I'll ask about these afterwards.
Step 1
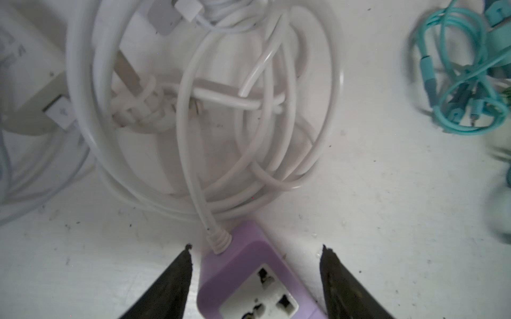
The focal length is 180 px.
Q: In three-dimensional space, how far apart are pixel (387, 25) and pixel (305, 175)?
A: 156 millimetres
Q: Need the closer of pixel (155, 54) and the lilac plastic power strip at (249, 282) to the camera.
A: The lilac plastic power strip at (249, 282)
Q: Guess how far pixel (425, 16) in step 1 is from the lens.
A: 175 millimetres
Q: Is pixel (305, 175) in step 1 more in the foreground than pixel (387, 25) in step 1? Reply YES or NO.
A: YES
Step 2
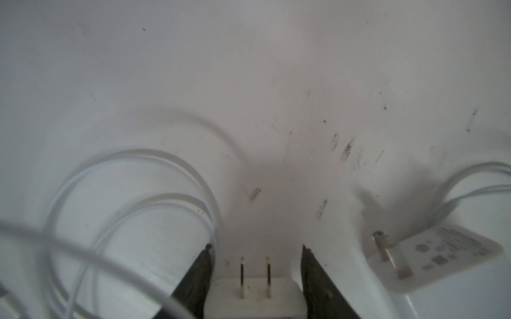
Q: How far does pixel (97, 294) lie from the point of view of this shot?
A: 92 millimetres
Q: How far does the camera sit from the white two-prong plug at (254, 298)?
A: 79 millimetres
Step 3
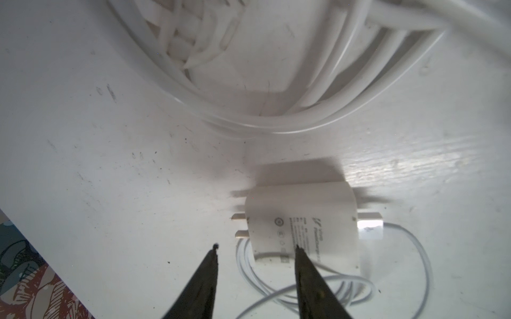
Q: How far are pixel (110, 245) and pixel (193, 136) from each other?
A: 182 millimetres
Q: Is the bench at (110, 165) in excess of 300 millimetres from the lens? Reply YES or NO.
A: NO
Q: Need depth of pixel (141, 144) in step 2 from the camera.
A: 98 millimetres
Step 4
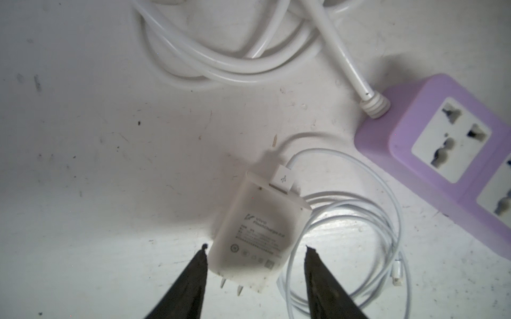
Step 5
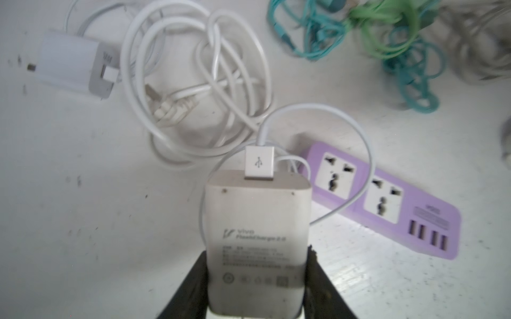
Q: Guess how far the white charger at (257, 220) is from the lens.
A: 73 millimetres
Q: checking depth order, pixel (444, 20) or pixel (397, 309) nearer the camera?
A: Pixel (397, 309)
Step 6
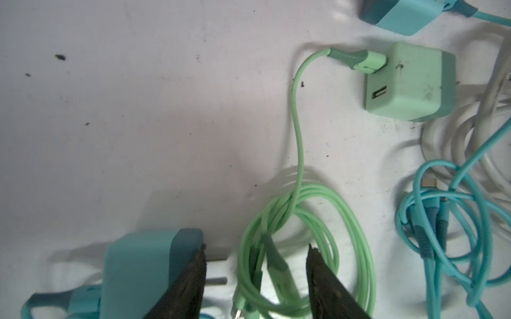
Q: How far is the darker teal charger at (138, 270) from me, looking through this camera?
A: 88 millimetres
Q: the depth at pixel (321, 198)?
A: 129 millimetres
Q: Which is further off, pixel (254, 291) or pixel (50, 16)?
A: Pixel (50, 16)
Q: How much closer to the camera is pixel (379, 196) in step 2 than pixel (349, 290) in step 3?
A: 26 millimetres
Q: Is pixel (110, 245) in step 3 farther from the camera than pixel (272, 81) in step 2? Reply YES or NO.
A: YES
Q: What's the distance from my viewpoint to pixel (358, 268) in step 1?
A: 147 millimetres
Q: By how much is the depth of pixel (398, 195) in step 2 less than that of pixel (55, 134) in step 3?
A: 48 millimetres
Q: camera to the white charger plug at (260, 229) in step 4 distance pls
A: 106 millimetres
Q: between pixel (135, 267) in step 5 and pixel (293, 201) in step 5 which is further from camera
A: Pixel (135, 267) in step 5
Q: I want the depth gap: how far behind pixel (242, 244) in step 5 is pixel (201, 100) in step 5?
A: 134 millimetres
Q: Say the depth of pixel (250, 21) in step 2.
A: 107 millimetres
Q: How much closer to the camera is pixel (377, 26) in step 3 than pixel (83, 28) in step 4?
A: 36 millimetres
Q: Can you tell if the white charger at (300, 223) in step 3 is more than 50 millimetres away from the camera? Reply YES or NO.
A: YES
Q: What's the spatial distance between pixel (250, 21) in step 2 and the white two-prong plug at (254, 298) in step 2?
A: 137 millimetres
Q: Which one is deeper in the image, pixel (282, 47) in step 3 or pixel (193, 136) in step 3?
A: Pixel (193, 136) in step 3
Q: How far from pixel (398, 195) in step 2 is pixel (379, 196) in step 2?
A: 13 millimetres
